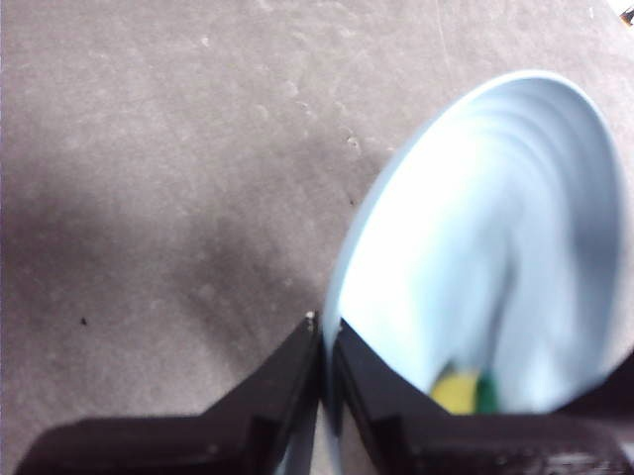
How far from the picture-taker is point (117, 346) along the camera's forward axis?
23.5 cm

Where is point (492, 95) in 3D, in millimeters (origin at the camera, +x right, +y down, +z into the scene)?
(62, -53, 167)

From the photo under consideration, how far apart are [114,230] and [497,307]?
205 millimetres

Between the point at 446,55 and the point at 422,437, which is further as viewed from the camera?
the point at 446,55

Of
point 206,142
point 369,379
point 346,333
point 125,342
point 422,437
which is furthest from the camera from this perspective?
point 206,142

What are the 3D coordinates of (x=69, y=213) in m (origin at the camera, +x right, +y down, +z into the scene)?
(-0.141, -0.014, 0.250)

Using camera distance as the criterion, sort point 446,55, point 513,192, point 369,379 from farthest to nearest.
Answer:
point 446,55, point 513,192, point 369,379

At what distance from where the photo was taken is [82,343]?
0.752ft

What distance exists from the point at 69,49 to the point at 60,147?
0.075 meters

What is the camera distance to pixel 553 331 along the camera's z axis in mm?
192

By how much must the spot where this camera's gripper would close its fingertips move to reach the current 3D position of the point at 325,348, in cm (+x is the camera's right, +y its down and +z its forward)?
(0.0, 0.2, -1.5)

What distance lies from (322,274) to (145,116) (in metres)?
0.157

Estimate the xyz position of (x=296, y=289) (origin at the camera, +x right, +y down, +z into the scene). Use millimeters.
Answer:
(-18, 34, 293)

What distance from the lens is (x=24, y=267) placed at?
0.230 metres

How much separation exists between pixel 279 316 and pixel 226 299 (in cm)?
3.5

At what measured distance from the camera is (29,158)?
25.3 centimetres

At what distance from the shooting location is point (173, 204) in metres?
0.277

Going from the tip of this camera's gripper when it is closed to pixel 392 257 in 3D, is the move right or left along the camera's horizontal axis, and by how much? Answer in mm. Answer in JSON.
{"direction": "right", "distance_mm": 23}

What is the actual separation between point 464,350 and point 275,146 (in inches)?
8.43

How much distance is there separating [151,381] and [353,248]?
6.05 inches

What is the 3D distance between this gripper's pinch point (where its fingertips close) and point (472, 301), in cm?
7.2

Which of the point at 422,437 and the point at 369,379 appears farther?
the point at 369,379

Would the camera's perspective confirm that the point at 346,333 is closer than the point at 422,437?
No

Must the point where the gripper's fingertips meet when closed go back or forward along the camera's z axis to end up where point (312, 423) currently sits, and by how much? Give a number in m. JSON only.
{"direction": "back", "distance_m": 0.023}

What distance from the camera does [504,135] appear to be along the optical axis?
175 mm

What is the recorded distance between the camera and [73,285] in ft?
0.779

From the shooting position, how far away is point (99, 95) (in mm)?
287
